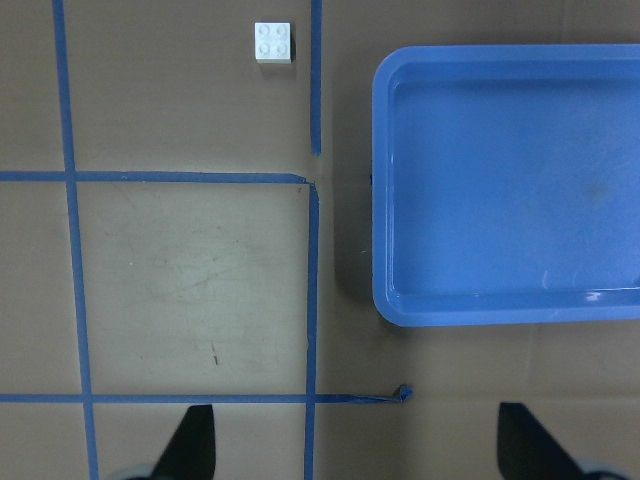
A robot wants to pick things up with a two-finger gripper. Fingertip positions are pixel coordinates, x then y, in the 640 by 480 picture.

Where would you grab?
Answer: [[244, 43], [302, 44]]

